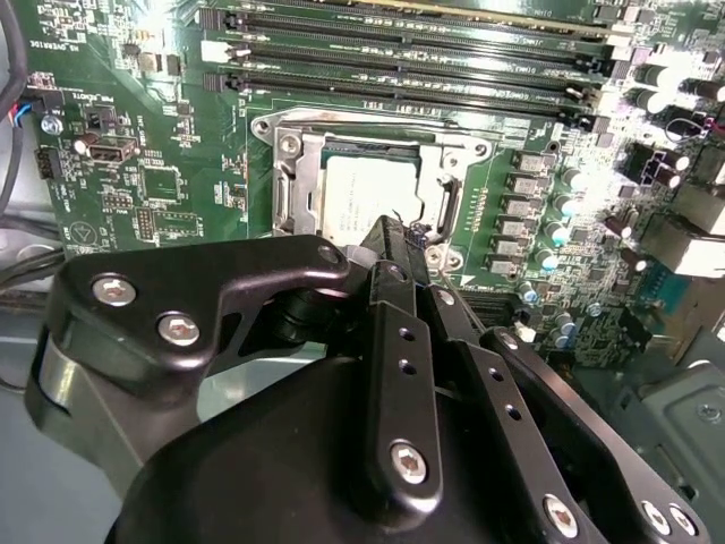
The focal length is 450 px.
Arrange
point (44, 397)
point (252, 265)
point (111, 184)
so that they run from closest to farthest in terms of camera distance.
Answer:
point (44, 397), point (252, 265), point (111, 184)

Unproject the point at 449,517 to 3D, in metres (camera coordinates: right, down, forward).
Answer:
(0.013, 0.036, 0.066)

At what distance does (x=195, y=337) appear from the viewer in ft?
0.232

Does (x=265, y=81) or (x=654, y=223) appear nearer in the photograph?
(x=265, y=81)

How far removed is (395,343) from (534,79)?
142 millimetres

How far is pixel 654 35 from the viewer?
174 mm

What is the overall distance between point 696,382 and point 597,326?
5.5 cm

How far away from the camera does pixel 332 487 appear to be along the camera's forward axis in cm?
6.3

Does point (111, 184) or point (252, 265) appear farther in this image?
point (111, 184)

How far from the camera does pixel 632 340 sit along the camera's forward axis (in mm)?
233

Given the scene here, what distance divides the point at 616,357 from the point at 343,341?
8.39 inches

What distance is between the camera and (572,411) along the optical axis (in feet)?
0.326

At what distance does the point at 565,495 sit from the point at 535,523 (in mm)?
11

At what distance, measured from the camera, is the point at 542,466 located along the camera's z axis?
0.074 meters

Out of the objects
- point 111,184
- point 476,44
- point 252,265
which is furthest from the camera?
point 111,184

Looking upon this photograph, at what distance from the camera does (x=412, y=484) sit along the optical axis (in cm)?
6.0

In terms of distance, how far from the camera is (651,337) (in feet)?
0.715

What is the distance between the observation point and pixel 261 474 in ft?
0.197

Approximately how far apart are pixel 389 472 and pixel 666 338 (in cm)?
21.4

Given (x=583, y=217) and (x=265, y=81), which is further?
(x=583, y=217)

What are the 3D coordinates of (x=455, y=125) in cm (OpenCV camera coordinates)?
(4.0, -6.1, 18.7)

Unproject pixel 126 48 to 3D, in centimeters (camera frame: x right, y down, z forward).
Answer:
(-9.1, -8.6, 17.1)

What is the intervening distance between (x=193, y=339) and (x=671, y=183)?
20.6cm
